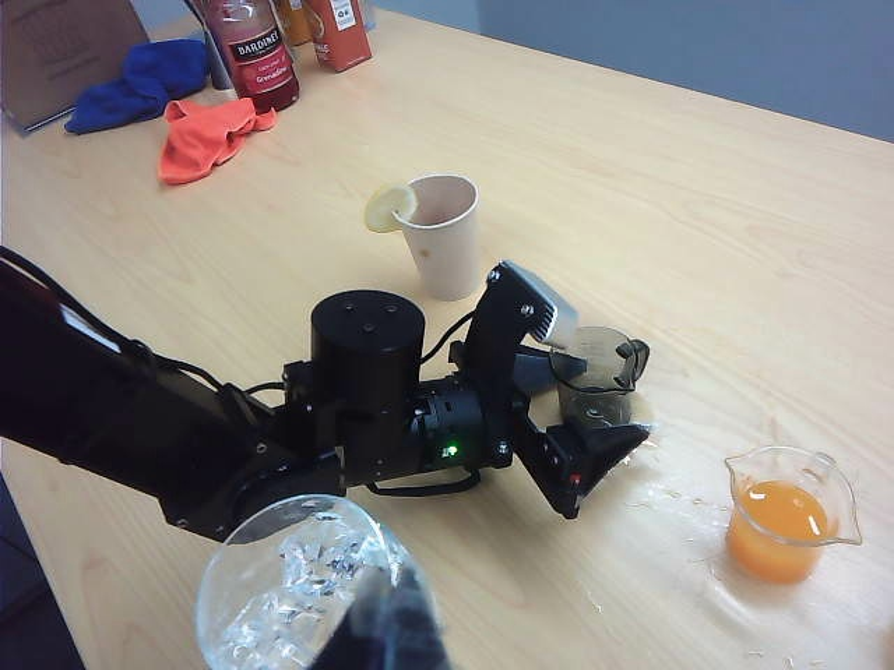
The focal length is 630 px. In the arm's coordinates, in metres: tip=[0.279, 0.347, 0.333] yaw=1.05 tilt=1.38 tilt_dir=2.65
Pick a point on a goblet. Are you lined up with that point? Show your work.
Goblet: pixel (281, 586)
Going straight down, the gripper lands: below the image
Error right in the image ≈ -0.073 m
Error up in the image ≈ 0.057 m
Image right, in the arm's axes = (cos(yaw), sin(yaw)) = (cos(1.05), sin(1.05)) = (0.498, 0.867)
Image up, in the arm's axes = (-sin(yaw), cos(yaw)) = (-0.867, 0.498)
Move = error right × image right + error up × image up = -0.073 × (0.498, 0.867) + 0.057 × (-0.867, 0.498) = (-0.086, -0.035) m
Goal = tip + move = (0.279, 0.347) + (-0.086, -0.035) = (0.193, 0.312) m
Length of the move = √((-0.086)² + (-0.035)²) = 0.093 m
Lined up (within 0.02 m)? 0.093 ≥ 0.02, so no
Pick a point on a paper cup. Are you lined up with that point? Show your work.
Paper cup: pixel (440, 233)
Going straight down, the gripper lands: below the image
Error right in the image ≈ -0.042 m
Error up in the image ≈ 0.382 m
Image right, in the arm's axes = (cos(yaw), sin(yaw)) = (cos(1.05), sin(1.05)) = (0.498, 0.867)
Image up, in the arm's axes = (-sin(yaw), cos(yaw)) = (-0.867, 0.498)
Move = error right × image right + error up × image up = -0.042 × (0.498, 0.867) + 0.382 × (-0.867, 0.498) = (-0.352, 0.154) m
Goal = tip + move = (0.279, 0.347) + (-0.352, 0.154) = (-0.073, 0.501) m
Length of the move = √((-0.352)² + 0.154²) = 0.384 m
Lined up (within 0.02 m)? 0.384 ≥ 0.02, so no
